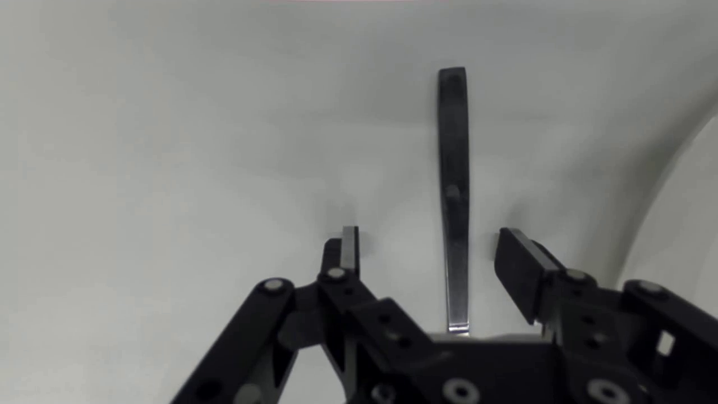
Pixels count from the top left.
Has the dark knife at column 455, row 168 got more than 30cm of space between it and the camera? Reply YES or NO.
NO
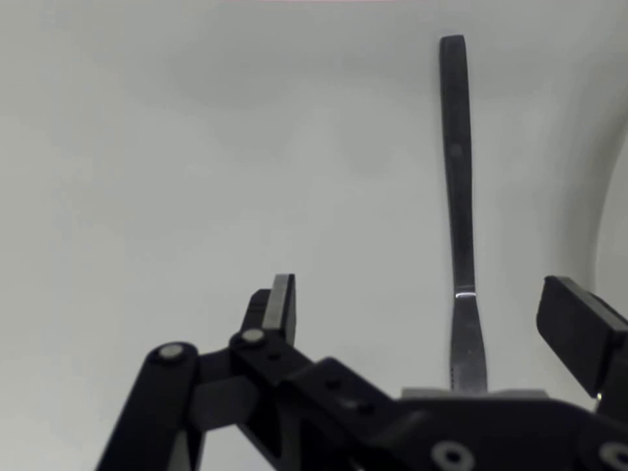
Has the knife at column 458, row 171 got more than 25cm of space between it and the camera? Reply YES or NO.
NO
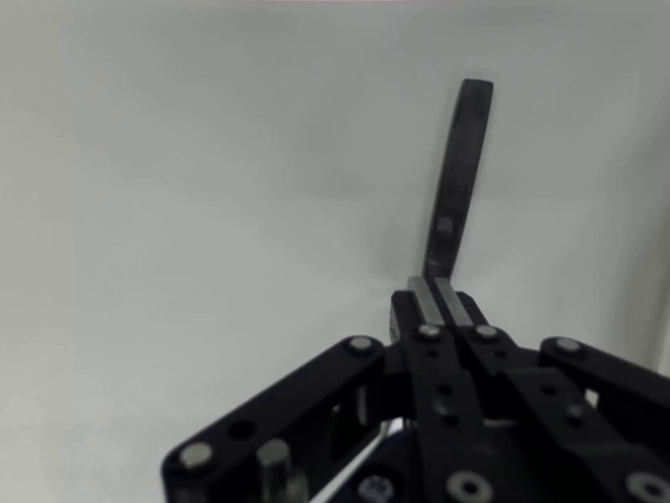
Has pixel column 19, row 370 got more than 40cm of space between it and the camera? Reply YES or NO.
NO
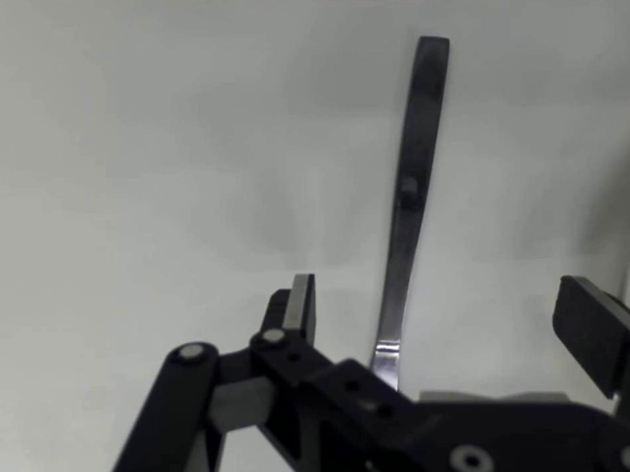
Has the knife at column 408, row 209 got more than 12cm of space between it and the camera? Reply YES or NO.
YES
